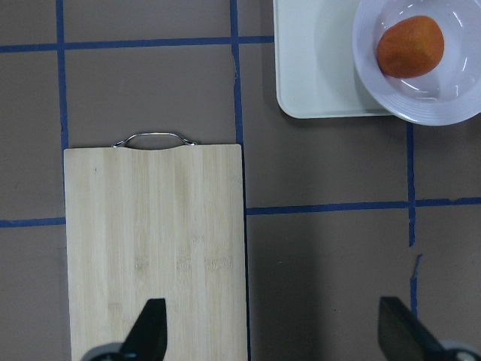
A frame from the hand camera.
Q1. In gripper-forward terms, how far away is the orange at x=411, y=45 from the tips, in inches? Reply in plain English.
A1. Ignoring sideways offset, the orange at x=411, y=45 is ahead of the fingertips along the approach axis by 11.0 inches.

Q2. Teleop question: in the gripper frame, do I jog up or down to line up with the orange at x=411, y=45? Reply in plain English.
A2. In the tool frame, the vertical direction toward the orange at x=411, y=45 is up.

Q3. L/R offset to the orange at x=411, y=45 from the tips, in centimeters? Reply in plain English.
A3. The left-right offset of the orange at x=411, y=45 with respect to the end effector is 18.6 centimeters to the right.

